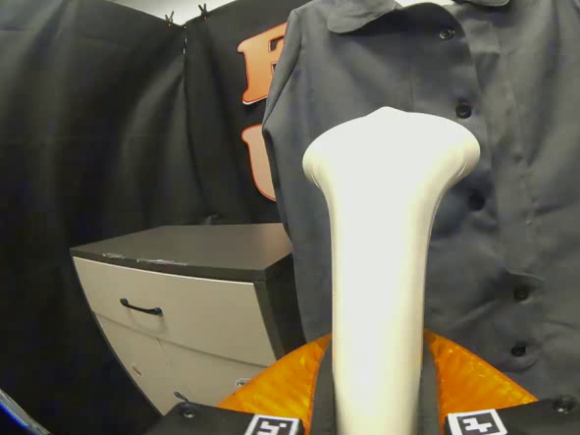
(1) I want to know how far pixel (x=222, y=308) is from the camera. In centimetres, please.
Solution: 39.1 cm
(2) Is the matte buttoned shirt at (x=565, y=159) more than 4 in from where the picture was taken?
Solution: yes
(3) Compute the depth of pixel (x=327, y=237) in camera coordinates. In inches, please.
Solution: 12.2 in
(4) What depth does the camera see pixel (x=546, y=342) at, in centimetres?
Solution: 21.4 cm
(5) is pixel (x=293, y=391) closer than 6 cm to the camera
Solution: no
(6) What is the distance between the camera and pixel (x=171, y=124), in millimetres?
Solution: 1157 mm
